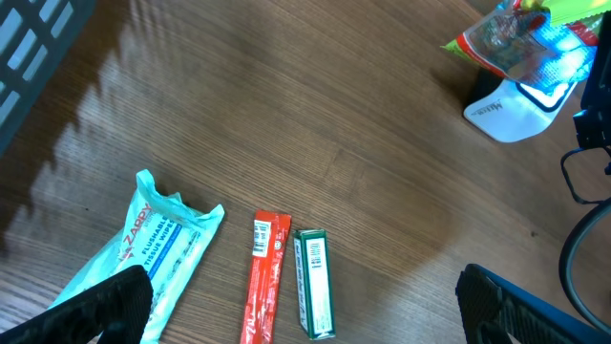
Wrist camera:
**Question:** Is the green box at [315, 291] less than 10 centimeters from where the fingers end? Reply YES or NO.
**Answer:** NO

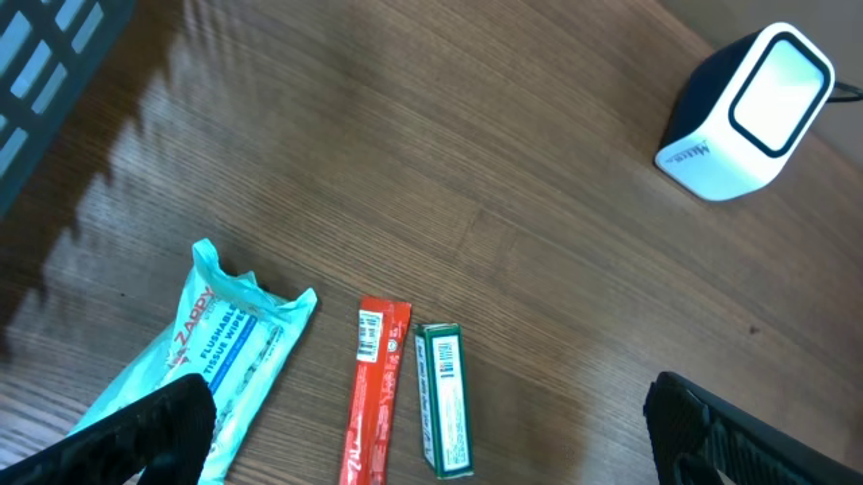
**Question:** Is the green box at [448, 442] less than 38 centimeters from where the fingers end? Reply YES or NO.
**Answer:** YES

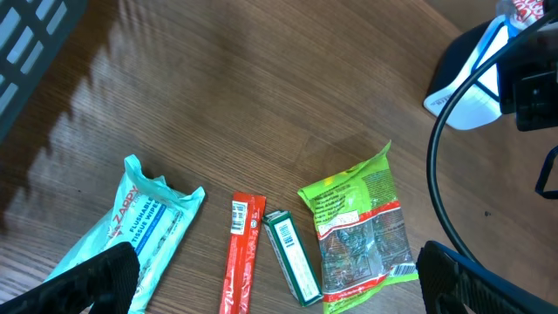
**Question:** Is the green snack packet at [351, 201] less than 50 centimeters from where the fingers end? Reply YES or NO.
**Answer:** YES

